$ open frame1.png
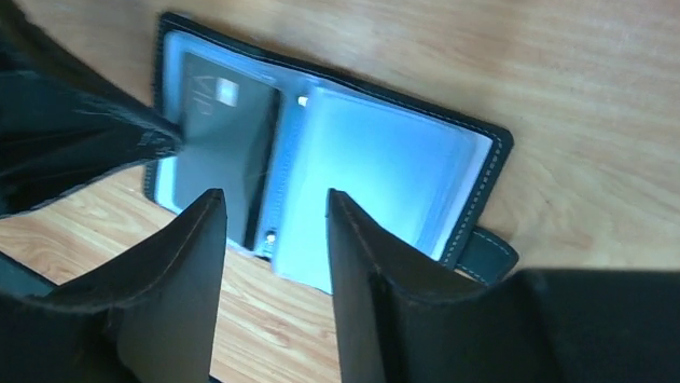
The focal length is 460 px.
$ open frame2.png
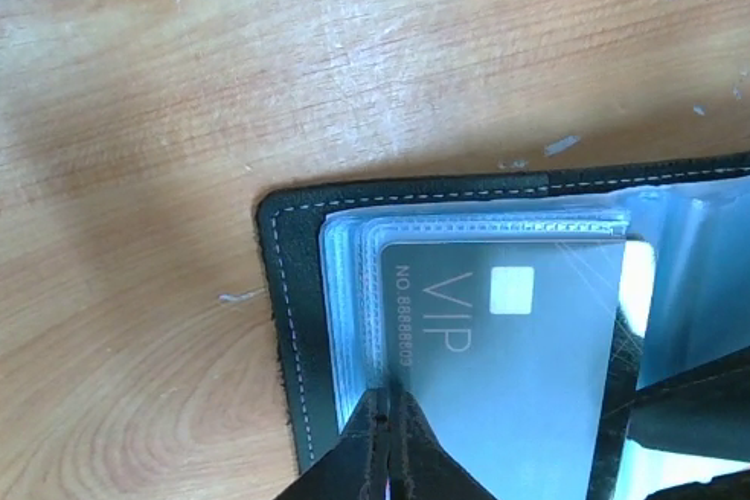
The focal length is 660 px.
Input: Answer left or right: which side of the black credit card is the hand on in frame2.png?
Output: Left
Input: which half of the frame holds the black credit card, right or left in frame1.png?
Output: Left
